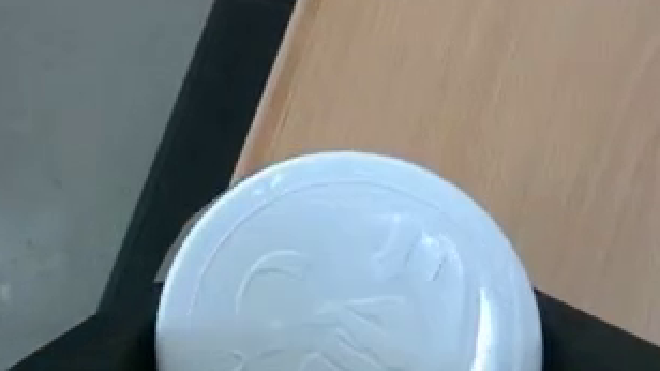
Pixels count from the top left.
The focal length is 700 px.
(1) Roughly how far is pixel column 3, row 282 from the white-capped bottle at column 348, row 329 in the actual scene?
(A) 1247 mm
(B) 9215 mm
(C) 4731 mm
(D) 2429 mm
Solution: A
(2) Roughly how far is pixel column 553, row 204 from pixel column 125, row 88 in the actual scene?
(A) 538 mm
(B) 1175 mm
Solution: B
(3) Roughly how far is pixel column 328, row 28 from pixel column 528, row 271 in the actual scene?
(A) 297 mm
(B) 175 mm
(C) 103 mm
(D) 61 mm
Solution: C
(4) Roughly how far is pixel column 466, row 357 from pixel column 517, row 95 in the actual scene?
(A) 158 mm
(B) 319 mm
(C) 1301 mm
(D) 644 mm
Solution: A
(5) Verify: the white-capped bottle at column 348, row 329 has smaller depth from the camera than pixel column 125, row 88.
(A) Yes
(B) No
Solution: A
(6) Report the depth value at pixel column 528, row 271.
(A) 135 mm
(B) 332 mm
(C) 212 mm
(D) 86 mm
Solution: C
